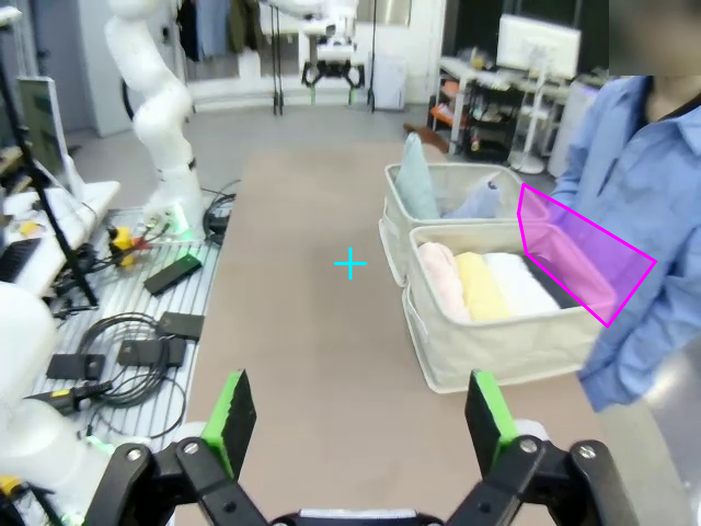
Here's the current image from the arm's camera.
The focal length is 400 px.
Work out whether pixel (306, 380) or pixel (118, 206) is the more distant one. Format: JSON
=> {"answer": "pixel (118, 206)"}
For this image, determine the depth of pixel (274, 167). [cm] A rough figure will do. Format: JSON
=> {"answer_cm": 108}
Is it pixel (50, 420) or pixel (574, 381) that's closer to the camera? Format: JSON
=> {"answer": "pixel (50, 420)"}
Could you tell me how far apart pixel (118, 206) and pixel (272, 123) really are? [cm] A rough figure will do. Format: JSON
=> {"answer_cm": 176}
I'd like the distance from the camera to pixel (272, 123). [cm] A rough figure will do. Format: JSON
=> {"answer_cm": 369}
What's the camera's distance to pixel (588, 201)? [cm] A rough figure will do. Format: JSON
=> {"answer_cm": 68}
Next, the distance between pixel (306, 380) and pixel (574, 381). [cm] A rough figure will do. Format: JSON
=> {"answer_cm": 42}
